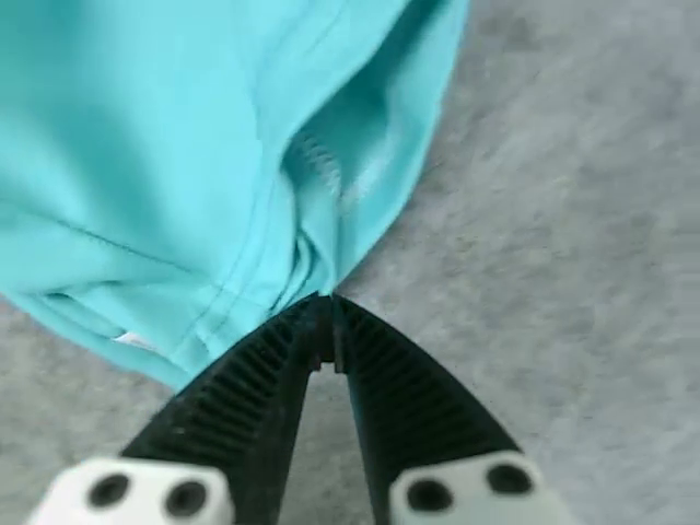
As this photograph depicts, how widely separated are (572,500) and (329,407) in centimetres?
13.4

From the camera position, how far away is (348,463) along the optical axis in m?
0.214

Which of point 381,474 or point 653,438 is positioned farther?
point 653,438

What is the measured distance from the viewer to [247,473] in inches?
3.15

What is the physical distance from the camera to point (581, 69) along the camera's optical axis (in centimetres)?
17.0

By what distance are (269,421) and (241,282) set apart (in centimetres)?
8.7

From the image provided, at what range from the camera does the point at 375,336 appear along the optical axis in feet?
0.381

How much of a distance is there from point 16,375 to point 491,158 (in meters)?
0.189

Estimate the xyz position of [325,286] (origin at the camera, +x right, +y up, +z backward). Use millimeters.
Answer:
(-7, -11, -175)

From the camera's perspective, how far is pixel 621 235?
0.641ft

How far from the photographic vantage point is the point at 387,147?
6.55 inches

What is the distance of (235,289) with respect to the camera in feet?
0.571

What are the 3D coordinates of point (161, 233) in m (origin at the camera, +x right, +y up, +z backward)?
(-0.062, 0.007, -0.167)

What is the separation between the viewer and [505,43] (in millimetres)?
164

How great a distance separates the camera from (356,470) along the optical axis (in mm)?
216

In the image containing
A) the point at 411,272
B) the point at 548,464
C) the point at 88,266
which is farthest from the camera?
the point at 548,464

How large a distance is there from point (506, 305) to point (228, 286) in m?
0.109

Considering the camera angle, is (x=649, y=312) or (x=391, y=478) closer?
(x=391, y=478)

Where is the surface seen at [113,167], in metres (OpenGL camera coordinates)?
(-0.074, 0.028, -0.160)

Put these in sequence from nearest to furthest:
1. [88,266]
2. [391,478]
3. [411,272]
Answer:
[391,478]
[88,266]
[411,272]

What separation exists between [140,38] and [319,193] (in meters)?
0.071

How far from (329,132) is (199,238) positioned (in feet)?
0.186

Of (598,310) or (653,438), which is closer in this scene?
(598,310)
